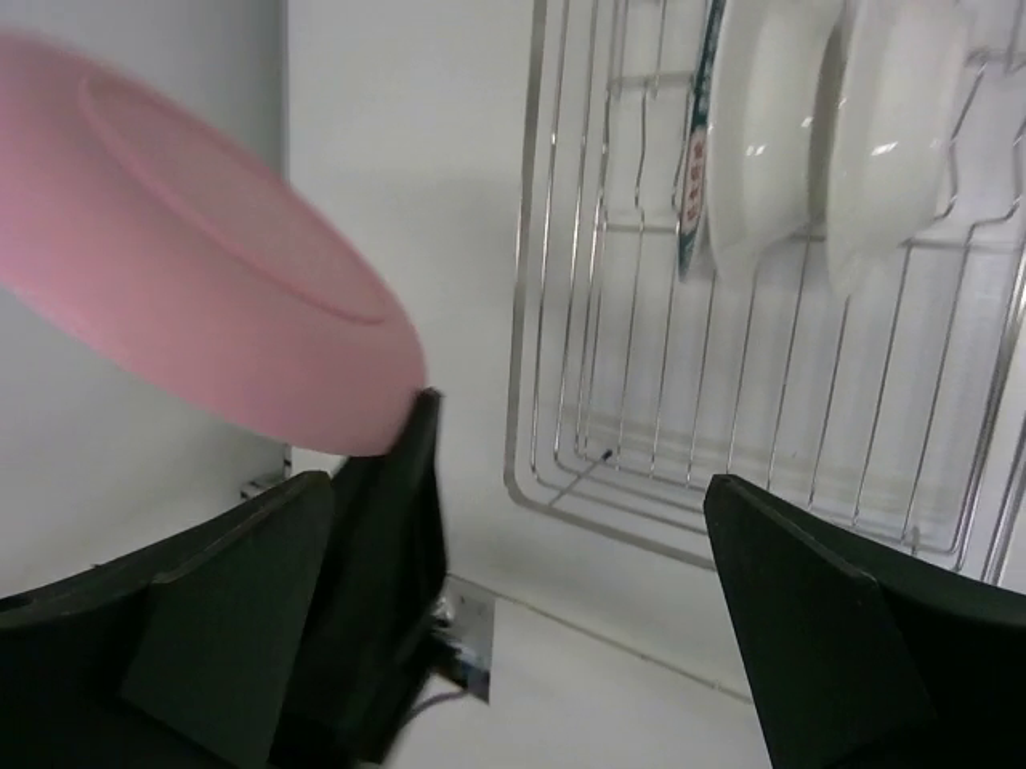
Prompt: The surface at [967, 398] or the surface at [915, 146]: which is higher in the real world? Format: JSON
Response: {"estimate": "surface at [915, 146]"}

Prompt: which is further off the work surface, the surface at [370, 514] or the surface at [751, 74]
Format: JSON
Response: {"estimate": "surface at [370, 514]"}

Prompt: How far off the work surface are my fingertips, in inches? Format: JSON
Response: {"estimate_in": 14.4}

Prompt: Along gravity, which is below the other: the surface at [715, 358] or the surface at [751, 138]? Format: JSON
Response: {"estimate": "surface at [715, 358]"}

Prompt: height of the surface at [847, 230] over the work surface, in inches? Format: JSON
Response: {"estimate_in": 6.4}

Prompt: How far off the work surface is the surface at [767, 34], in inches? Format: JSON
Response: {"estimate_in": 6.4}

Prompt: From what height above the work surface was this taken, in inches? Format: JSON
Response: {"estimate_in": 19.1}

